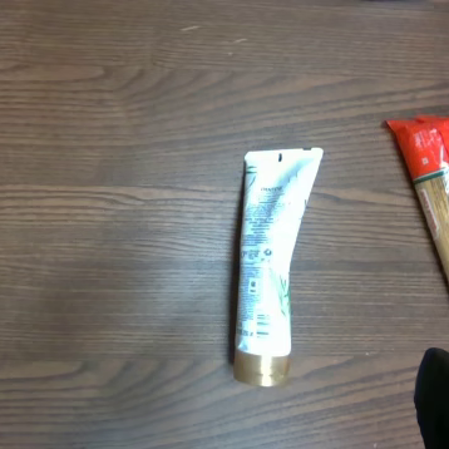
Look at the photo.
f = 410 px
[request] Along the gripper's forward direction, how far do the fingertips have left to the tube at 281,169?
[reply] around 28.7 centimeters
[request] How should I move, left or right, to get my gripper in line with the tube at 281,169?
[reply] right
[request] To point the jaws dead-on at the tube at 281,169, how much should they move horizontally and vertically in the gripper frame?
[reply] right: 7.8 centimeters, down: 4.5 centimeters
